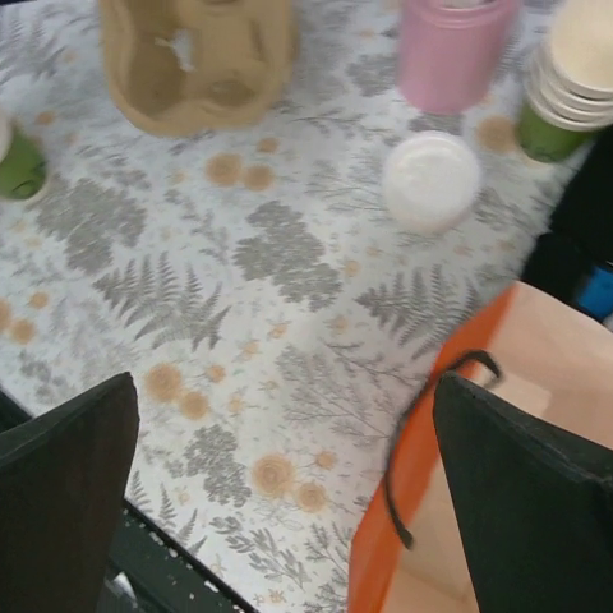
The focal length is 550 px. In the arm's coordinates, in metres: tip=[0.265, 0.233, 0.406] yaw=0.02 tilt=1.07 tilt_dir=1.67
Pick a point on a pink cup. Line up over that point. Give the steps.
Pink cup: at (452, 38)
Spot straight below the gripper: (354, 409)
Error right in the image ≈ 0.098 m
Error up in the image ≈ 0.305 m
Image right, in the arm's axes = (cos(yaw), sin(yaw)) = (cos(0.02), sin(0.02)) = (1.000, 0.020)
Image up, in the arm's axes = (-sin(yaw), cos(yaw)) = (-0.020, 1.000)
Move = error right * image right + error up * image up = 0.098 * (1.000, 0.020) + 0.305 * (-0.020, 1.000) = (0.092, 0.307) m
Goal = tip + move = (0.265, 0.233) + (0.092, 0.307) = (0.357, 0.540) m
Distance to move = sqrt(0.092^2 + 0.307^2) = 0.320 m
Lined up already (within 0.02 m)? 0.320 >= 0.02, so no
